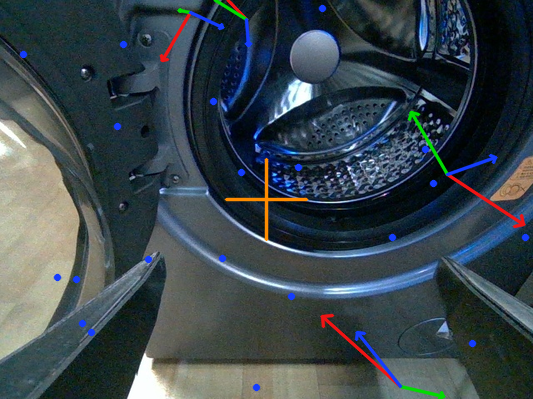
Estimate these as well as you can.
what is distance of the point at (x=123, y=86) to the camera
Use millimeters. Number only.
296
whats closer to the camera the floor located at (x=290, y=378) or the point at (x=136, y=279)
point at (x=136, y=279)
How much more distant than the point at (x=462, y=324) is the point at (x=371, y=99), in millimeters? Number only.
608
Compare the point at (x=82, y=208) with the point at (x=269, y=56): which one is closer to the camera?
point at (x=82, y=208)
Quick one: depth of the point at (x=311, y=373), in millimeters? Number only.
620
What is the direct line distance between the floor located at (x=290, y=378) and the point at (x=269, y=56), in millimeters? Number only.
633
